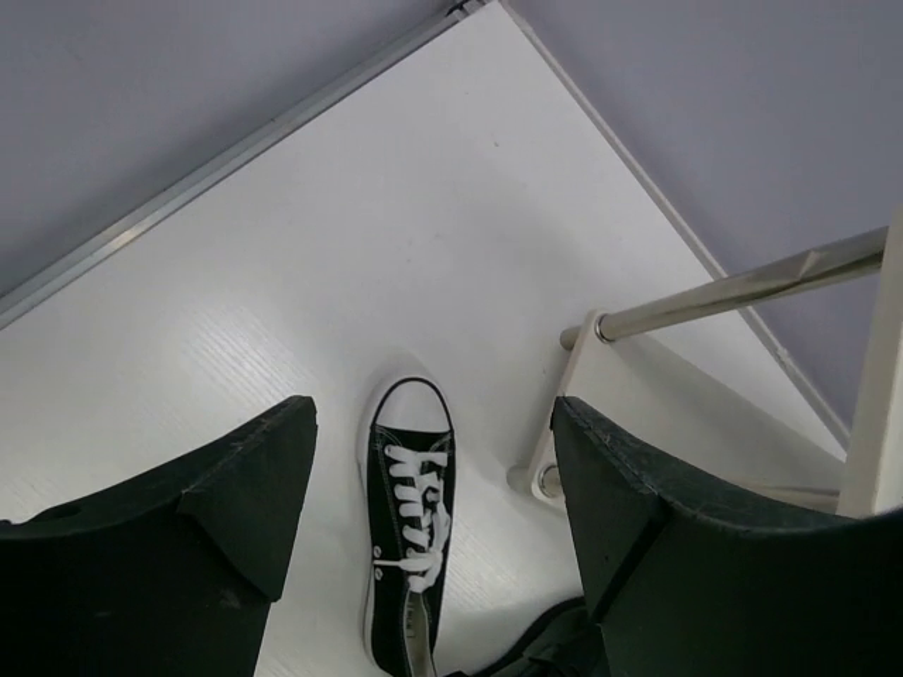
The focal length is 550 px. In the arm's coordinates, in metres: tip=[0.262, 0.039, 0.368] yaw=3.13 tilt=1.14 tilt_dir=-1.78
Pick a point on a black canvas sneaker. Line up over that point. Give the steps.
Black canvas sneaker: pixel (409, 436)
Going straight down, the gripper lands at: (286, 446)
Error right in the image ≈ 0.096 m
Error up in the image ≈ 0.008 m
Image right, in the arm's axes = (cos(yaw), sin(yaw)) = (cos(3.13), sin(3.13)) = (-1.000, 0.012)
Image up, in the arm's axes = (-sin(yaw), cos(yaw)) = (-0.012, -1.000)
Move = error right · image right + error up · image up = 0.096 · (-1.000, 0.012) + 0.008 · (-0.012, -1.000) = (-0.096, -0.007) m
Goal = tip + move = (0.262, 0.039) + (-0.096, -0.007) = (0.166, 0.032) m
Length of the move = √((-0.096)² + (-0.007)²) = 0.096 m
Lined up before moving (within 0.02 m)? 0.096 ≥ 0.02, so no
